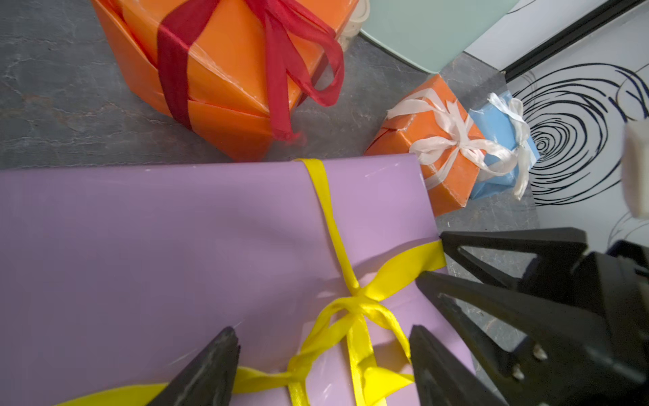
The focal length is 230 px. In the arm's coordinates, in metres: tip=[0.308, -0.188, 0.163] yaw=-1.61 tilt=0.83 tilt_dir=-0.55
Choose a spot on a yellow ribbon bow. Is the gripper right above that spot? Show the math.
Yellow ribbon bow: at (354, 305)
Where the gripper would land: (301, 321)
Error right in the picture: about 0.027 m
Error up in the picture: about 0.007 m
Picture right, in the arm's axes = (cos(yaw), sin(yaw)) = (cos(-1.61), sin(-1.61)) = (-0.039, -0.999)
Picture up, in the arm's axes = (-sin(yaw), cos(yaw)) = (0.999, -0.039)
Move = error right * picture right + error up * picture up = 0.027 * (-0.039, -0.999) + 0.007 * (0.999, -0.039) = (0.006, -0.027) m
Goal = tip + move = (0.308, -0.188) + (0.006, -0.027) = (0.314, -0.215) m
Distance to move = sqrt(0.006^2 + (-0.027)^2) = 0.028 m
Lined up (within 0.02 m)? 0.028 >= 0.02, so no
